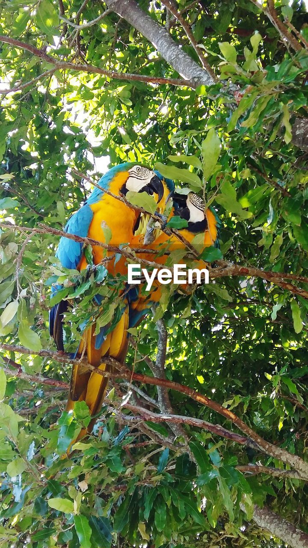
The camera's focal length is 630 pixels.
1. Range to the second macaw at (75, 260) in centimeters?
From the lens, the second macaw at (75, 260) is about 174 cm away.
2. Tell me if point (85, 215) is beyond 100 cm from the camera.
Yes
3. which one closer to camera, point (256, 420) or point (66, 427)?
Depth-wise, of point (256, 420) and point (66, 427), the nearer is point (66, 427).
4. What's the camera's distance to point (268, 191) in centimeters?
Relative to the camera, point (268, 191) sits at a depth of 137 cm.
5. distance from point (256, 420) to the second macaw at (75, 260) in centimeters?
A string stretched from point (256, 420) to the second macaw at (75, 260) would measure 71 cm.
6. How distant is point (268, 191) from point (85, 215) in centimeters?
The segment joining point (85, 215) and point (268, 191) has a length of 59 cm.
